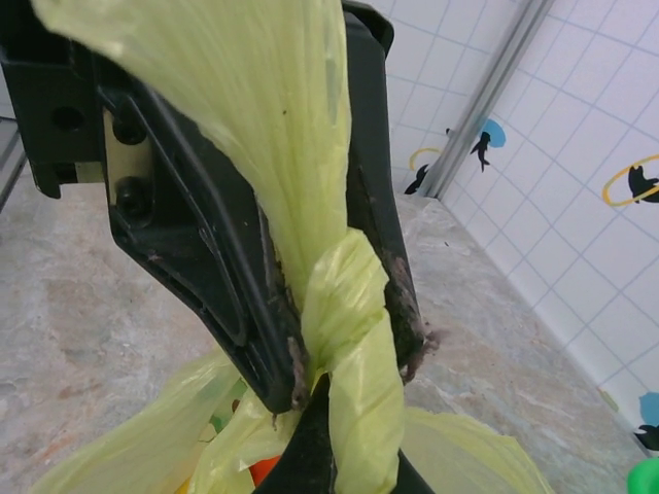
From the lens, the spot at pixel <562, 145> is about 25.3 inches away.
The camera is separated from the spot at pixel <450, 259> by 26.7 inches.
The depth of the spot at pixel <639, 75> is 21.5 inches.
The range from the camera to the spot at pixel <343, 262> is 3.2 inches.
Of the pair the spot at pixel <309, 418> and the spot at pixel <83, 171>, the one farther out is the spot at pixel <83, 171>.
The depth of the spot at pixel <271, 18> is 2.7 inches.
